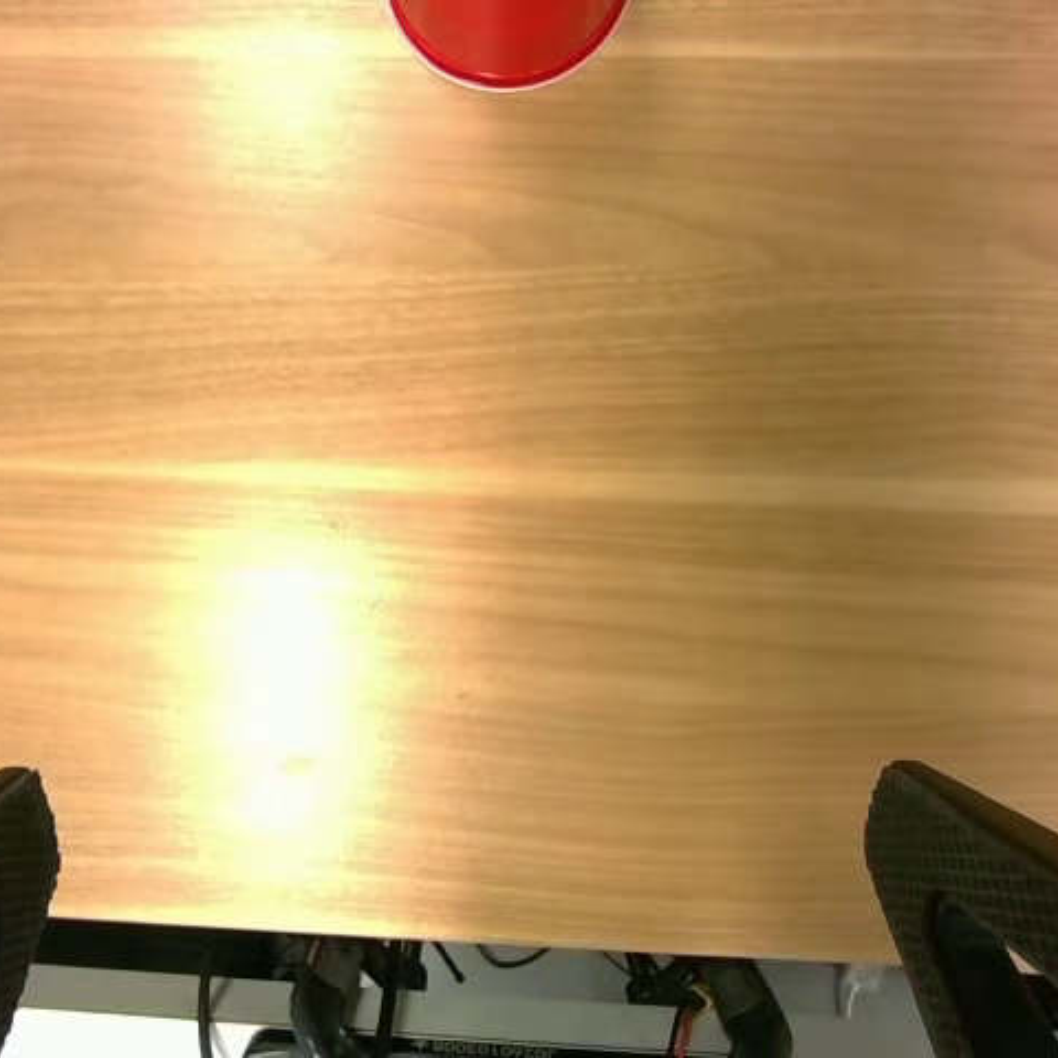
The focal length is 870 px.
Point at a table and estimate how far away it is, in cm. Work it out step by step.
Location: (622, 664)
Opposite edges: (445, 84), (445, 935)
Size in pixels = 935 − 84 = 851 px
Physical size ≈ 32.3 cm
Distance from the camera = focal length × physical size / size in pixels = 870 × 32.3 / 851 = 33.0 cm
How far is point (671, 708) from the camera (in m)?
0.33
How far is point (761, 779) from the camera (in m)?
0.32
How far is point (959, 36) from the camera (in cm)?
31.4
